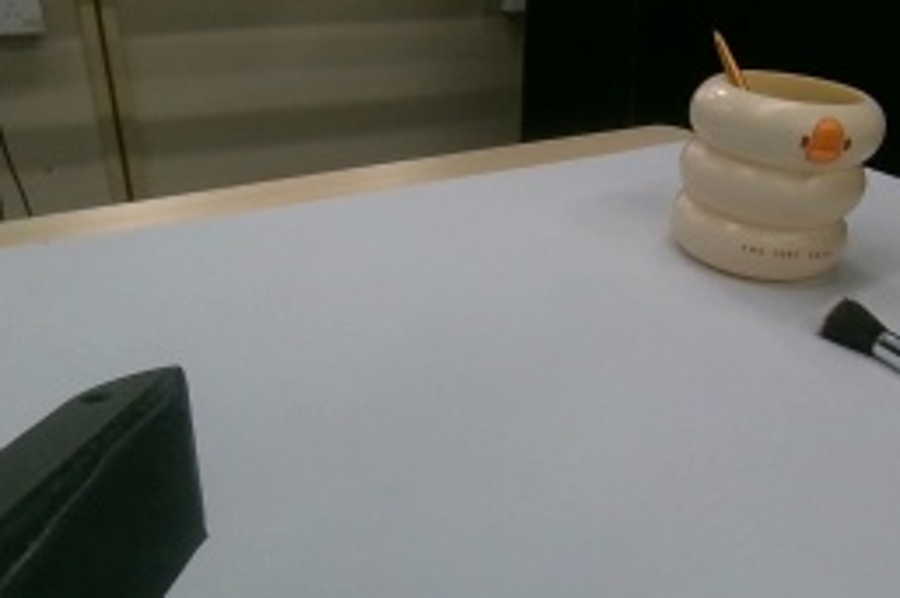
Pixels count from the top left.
pixel of the makeup brush = [877, 344]
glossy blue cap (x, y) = No glossy blue cap visible
breadth of the holder = 9.7 cm
